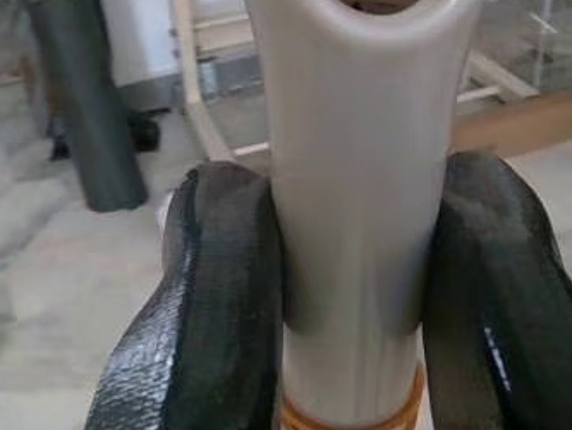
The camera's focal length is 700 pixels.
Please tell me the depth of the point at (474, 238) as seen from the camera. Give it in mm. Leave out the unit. 82
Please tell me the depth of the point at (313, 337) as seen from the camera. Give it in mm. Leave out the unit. 95
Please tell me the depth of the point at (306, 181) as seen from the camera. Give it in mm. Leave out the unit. 79
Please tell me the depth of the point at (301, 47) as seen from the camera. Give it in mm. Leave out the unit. 67
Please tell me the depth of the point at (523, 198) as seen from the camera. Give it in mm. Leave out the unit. 92
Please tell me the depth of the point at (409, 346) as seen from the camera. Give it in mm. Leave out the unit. 100
